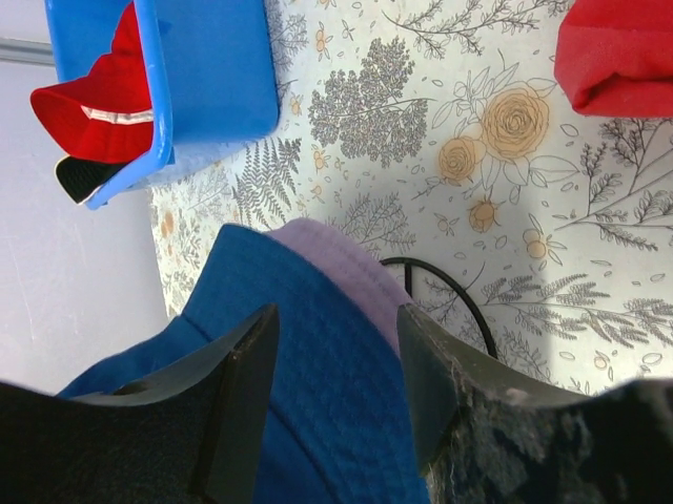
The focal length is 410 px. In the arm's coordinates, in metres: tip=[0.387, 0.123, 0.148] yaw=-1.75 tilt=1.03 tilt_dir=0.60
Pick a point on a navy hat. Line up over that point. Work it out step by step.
Navy hat: at (338, 445)
Spot straight below the gripper: (523, 255)
Gap right in the image ≈ -0.008 m
Gap up in the image ≈ -0.064 m
Image right, in the arm's axes = (cos(yaw), sin(yaw)) = (cos(-1.75), sin(-1.75)) = (-0.178, -0.984)
Image up, in the arm's axes = (-sin(yaw), cos(yaw)) = (0.984, -0.178)
Move = gap right × image right + gap up × image up = -0.008 × (-0.178, -0.984) + (-0.064) × (0.984, -0.178) = (-0.062, 0.019) m
New position = tip + move = (0.387, 0.123) + (-0.062, 0.019) = (0.325, 0.142) m
Distance to move = √((-0.062)² + 0.019²) = 0.065 m
Lined up to begin with (within 0.02 m)? 0.065 ≥ 0.02, so no
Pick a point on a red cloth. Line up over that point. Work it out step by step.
Red cloth: at (613, 70)
Spot straight below the gripper: (523, 255)
Gap right in the image ≈ 0.053 m
Gap up in the image ≈ 0.084 m
Image right, in the arm's axes = (cos(yaw), sin(yaw)) = (cos(-1.75), sin(-1.75)) = (-0.178, -0.984)
Image up, in the arm's axes = (-sin(yaw), cos(yaw)) = (0.984, -0.178)
Move = gap right × image right + gap up × image up = 0.053 × (-0.178, -0.984) + 0.084 × (0.984, -0.178) = (0.073, -0.067) m
New position = tip + move = (0.387, 0.123) + (0.073, -0.067) = (0.460, 0.056) m
Distance to move = √(0.073² + (-0.067)²) = 0.099 m
Lined up to begin with (within 0.02 m)? 0.099 ≥ 0.02, so no
